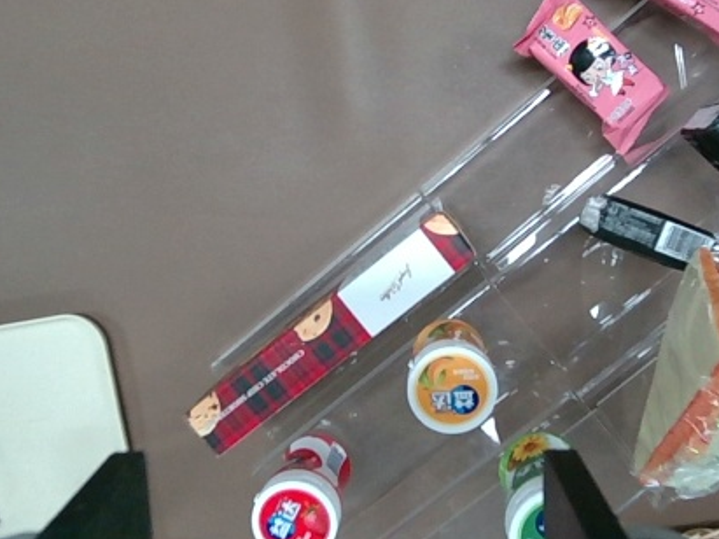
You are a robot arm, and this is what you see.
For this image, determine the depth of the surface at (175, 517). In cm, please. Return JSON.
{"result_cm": 63}
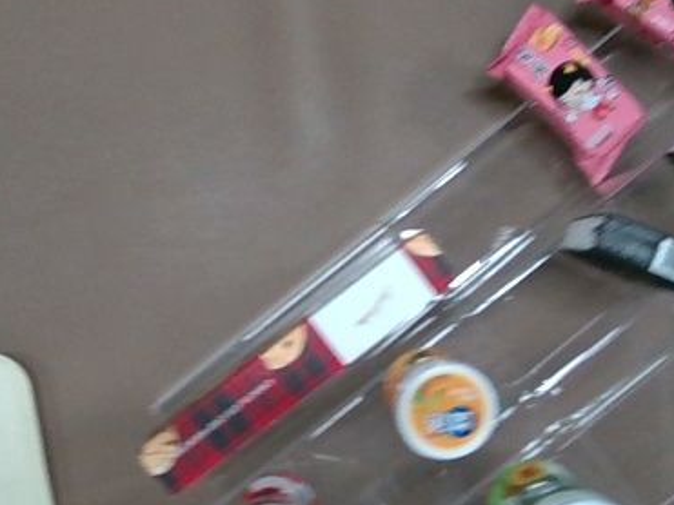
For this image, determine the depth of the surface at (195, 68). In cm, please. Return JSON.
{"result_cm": 56}
